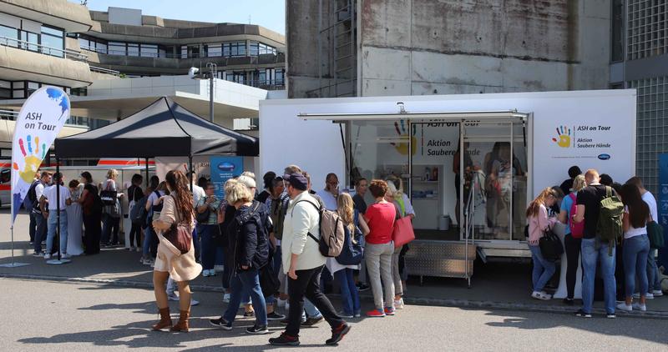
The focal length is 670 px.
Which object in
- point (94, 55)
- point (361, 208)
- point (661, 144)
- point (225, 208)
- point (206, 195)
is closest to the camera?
point (225, 208)

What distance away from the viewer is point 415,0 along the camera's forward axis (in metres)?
16.7

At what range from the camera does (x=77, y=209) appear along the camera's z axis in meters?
13.4

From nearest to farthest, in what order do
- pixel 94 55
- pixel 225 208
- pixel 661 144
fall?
pixel 225 208 < pixel 661 144 < pixel 94 55

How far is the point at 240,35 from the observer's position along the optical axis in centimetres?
6462

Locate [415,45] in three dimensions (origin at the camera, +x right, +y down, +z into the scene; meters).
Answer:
(2.04, -3.27, 16.67)

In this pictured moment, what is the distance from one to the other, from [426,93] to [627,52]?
208 inches

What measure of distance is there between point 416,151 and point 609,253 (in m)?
5.18

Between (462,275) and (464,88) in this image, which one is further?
(464,88)

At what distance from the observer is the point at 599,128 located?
966 cm

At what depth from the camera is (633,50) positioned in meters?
16.7

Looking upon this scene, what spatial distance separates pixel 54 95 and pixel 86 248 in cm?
325

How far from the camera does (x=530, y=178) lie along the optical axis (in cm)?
994

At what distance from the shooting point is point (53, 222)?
12578 mm

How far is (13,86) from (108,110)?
8.06 m

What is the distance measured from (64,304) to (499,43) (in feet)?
41.9

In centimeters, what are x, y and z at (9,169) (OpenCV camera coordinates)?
(-1493, -29, 3062)

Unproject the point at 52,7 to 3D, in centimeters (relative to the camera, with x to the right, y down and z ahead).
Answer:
(-1645, -987, 3884)

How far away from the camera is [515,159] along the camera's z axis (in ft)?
34.2

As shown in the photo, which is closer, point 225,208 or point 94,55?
point 225,208

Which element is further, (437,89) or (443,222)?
(437,89)

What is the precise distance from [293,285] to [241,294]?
95 cm

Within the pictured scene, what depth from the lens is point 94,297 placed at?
9195 millimetres
